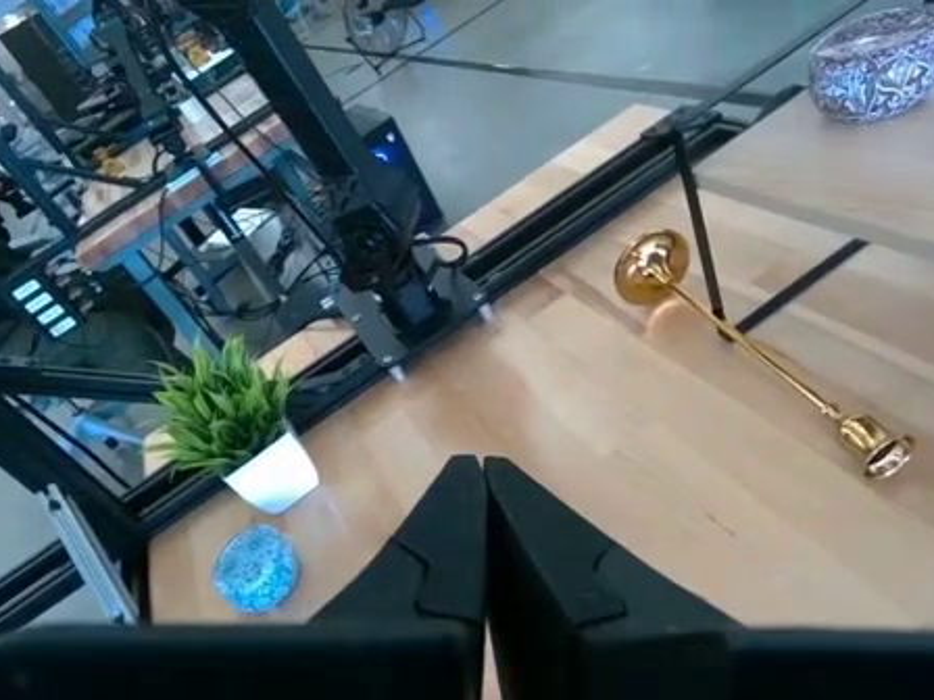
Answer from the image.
Is the gold stem sitting left or right of the fingertips? Answer: Right
Is the blue patterned bowl located at (x=876, y=61) to the gripper's left or to its right? Answer: Right
Estimate how much forward motion is left before the fingertips draw even with the blue patterned bowl located at (x=876, y=61). Answer: 28.9 centimetres
Does the hand have to go higher or lower in its camera image to point at the blue patterned bowl located at (x=876, y=61)? Answer: Up
How much further along its pointing direction must the tool tip go to reach the level of the gold stem? Answer: 31.0 centimetres
